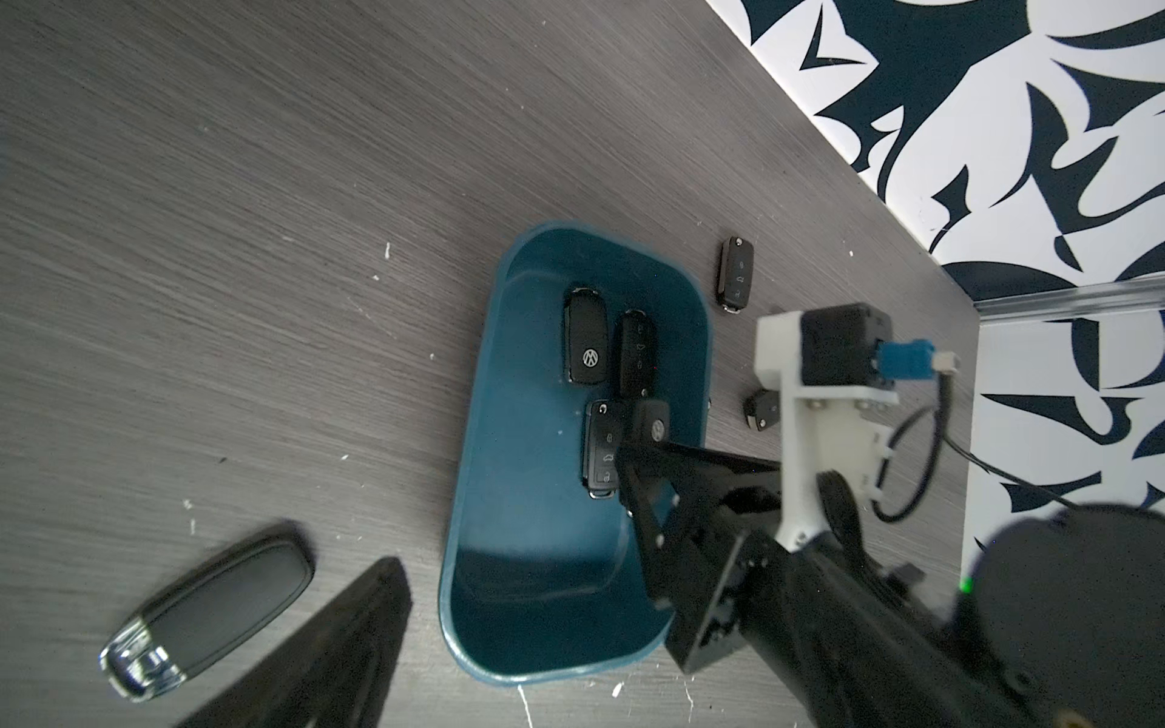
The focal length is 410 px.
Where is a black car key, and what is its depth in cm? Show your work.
Position in the image: (734, 286)
Opposite edges: (731, 312), (740, 237)
Span in pixels = √((740 − 731)² + (312 − 237)²) = 76 px
True span ≈ 6.9 cm
Depth = focal length × true span / span in pixels = 410 × 6.9 / 76 = 37.2 cm
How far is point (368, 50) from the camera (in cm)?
26.1
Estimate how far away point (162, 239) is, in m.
0.207
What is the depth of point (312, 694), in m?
0.069
